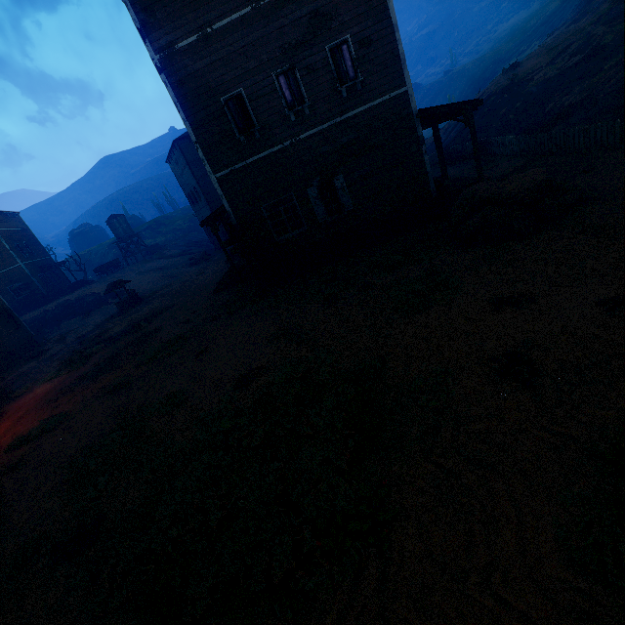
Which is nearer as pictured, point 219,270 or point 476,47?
point 219,270

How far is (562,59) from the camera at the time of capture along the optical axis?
21.6 metres

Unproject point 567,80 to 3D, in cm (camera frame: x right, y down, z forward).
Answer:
(1619, -1470, 1981)

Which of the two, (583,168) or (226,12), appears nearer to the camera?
(226,12)

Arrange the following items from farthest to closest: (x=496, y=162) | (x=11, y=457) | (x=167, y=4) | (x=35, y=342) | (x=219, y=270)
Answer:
(x=35, y=342) → (x=219, y=270) → (x=496, y=162) → (x=167, y=4) → (x=11, y=457)

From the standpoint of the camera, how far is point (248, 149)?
11.8 metres

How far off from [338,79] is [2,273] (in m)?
42.3

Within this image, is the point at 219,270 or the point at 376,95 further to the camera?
the point at 219,270

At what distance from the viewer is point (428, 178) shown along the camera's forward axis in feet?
40.8

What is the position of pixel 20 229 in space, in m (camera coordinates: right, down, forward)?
(-35.77, -10.13, 38.34)

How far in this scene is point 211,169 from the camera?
39.5 ft

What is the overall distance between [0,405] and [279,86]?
62.2 ft

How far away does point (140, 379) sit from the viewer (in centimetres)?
1090

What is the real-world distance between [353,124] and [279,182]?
3418 millimetres

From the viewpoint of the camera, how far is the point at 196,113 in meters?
11.3

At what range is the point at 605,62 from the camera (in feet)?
58.6

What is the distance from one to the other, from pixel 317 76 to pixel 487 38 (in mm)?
92347

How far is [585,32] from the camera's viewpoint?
21328 mm

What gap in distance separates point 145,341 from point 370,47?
15.0 meters

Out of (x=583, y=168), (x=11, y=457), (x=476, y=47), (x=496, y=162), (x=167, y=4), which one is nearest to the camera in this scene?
(x=11, y=457)

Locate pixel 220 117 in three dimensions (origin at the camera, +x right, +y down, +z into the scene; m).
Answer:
(-3.36, -7.10, 11.39)

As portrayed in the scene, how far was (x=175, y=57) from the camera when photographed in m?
10.6

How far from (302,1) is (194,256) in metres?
28.1
